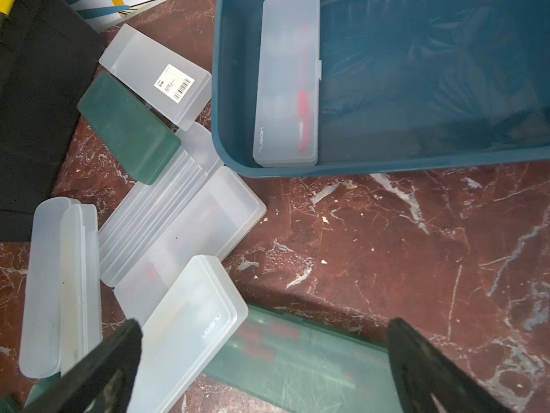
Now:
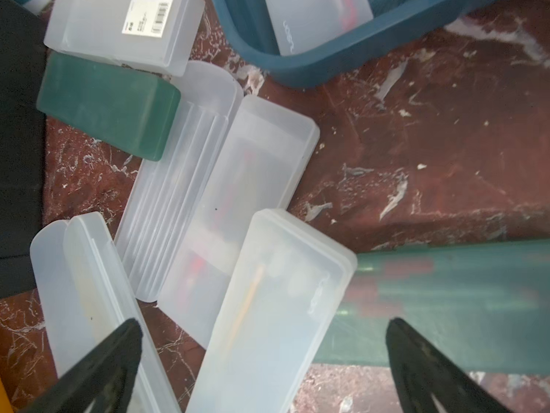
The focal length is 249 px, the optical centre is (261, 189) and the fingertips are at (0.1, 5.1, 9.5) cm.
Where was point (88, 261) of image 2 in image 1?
[75, 240]
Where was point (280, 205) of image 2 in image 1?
[219, 252]
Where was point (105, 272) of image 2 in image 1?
[84, 253]
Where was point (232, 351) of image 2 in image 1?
[153, 347]
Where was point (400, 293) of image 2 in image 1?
[274, 346]
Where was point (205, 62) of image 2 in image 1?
[205, 127]
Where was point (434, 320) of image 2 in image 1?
[288, 372]
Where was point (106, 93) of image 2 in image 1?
[128, 123]
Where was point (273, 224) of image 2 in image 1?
[201, 267]
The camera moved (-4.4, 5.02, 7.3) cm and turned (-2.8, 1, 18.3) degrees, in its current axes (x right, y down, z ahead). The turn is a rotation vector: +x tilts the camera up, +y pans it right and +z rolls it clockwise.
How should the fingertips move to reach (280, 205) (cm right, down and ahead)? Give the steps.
In image 1: (219, 252)
Lens distortion: small
With the camera's turn undone = (219, 252) rotated by (2.8, -1, -18.3) degrees = (235, 250)
Shift in x = 235 - 280 = -45 px
Pixels from centre = 235 - 261 = -26 px
Depth = (focal length · move right - pixels from centre · move ahead) / shift = (249 · (-4.4) - (-26) · 7.3) / (-45) = (-1095.6 - (-189.8)) / (-45) = -905.8 / (-45) = 20.1 cm
Right of the camera = (x - centre x) · depth / focal length = (280 - 261) · 20.1 / 249 = 1.5 cm
Down from the camera = (y - centre y) · depth / focal length = (205 - 189) · 20.1 / 249 = 1.3 cm
From the fingertips = (right, down, depth) - fingertips = (1.5, 1.3, 20.1) - (0.1, 5.1, 9.5) = (1.4, -3.8, 10.6) cm
If I closed now, would that point be between the fingertips? no
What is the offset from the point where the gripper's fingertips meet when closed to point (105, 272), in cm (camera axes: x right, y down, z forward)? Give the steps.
In image 1: (84, 253)
Lens distortion: small
With the camera's turn undone = (84, 253) rotated by (2.8, -1, -18.3) degrees = (108, 294)
Shift in y = 294 - 272 = 22 px
Pixels from centre = 294 - 189 = 105 px
Depth = (focal length · move down - pixels from centre · move ahead) / shift = (249 · 5.02 - 105 · 7.3) / 22 = (1249.98 - 766.5) / 22 = 483.48 / 22 = 22.0 cm
Right of the camera ≈ -13.8 cm
Down from the camera ≈ 6.9 cm
From the fingertips = (right, down, depth) - fingertips = (-13.8, 6.9, 22.0) - (0.1, 5.1, 9.5) = (-13.9, 1.8, 12.5) cm
If I closed now, would that point be between the fingertips? no
